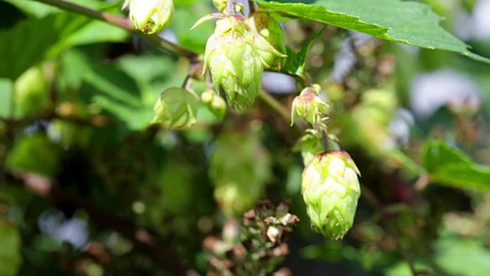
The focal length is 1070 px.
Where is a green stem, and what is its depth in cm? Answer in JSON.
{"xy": [279, 110], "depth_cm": 45.2}
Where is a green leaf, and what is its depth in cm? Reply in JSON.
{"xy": [34, 156], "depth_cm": 60.5}
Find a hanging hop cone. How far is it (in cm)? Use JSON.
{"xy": [233, 60], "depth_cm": 36.9}
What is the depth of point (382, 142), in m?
0.653
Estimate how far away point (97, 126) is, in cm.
59.1
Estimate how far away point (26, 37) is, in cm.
50.4
